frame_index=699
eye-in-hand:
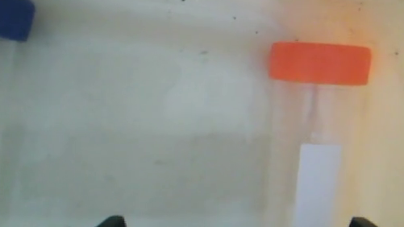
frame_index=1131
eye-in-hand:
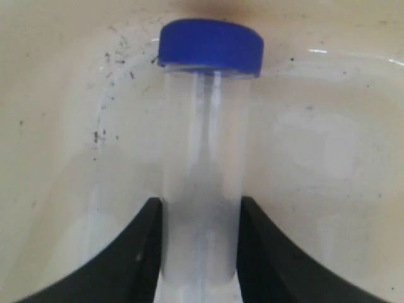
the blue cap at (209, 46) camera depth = 8.1cm
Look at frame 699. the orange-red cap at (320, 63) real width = 1.3cm
